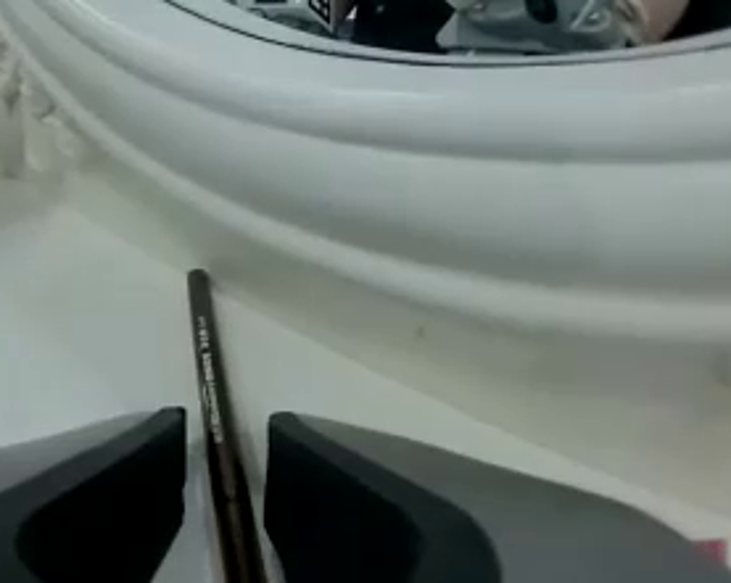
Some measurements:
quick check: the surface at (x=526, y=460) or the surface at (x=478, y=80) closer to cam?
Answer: The surface at (x=478, y=80) is nearer.
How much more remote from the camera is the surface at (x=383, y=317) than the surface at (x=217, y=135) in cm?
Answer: Just about 3.9 cm.
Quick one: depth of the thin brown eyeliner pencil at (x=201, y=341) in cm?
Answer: 13.2 cm from the camera.
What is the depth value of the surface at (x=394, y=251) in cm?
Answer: Estimated at 9.3 cm.
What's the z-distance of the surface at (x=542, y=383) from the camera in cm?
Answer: 11.5 cm from the camera.
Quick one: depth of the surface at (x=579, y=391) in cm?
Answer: I'd say 11.1 cm.
